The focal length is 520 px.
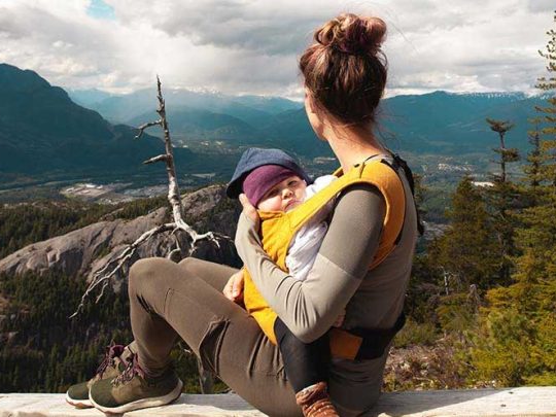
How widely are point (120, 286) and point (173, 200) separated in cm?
6365

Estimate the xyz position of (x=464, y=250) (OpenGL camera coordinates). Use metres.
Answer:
(9.61, -2.17, -25.69)

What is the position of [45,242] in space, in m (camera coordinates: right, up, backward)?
(-34.92, -5.17, -83.57)

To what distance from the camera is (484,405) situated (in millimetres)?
1893

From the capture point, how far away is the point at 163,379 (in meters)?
2.72

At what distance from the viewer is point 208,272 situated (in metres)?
2.75

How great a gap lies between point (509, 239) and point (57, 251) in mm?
67990

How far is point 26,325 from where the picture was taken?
73.6 meters

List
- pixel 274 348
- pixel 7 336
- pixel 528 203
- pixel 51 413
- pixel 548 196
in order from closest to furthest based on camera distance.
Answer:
pixel 274 348 < pixel 51 413 < pixel 548 196 < pixel 528 203 < pixel 7 336

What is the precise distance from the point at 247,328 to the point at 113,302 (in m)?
76.5

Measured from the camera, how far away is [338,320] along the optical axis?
199 cm

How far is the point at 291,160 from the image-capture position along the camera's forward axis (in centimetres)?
223

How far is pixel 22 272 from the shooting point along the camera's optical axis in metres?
80.1

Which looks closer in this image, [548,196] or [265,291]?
[265,291]

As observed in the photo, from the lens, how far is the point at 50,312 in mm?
76534

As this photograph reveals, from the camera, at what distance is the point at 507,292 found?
48.8 ft

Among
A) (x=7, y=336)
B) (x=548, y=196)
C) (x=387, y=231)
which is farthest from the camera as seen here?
(x=7, y=336)

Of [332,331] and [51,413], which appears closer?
[332,331]

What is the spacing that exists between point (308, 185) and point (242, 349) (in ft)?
2.55

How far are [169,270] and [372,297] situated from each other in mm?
1036

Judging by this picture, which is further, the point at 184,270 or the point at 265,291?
the point at 184,270

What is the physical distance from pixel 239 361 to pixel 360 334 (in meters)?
0.59

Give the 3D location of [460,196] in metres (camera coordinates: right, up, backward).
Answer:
(9.64, 0.65, -26.39)
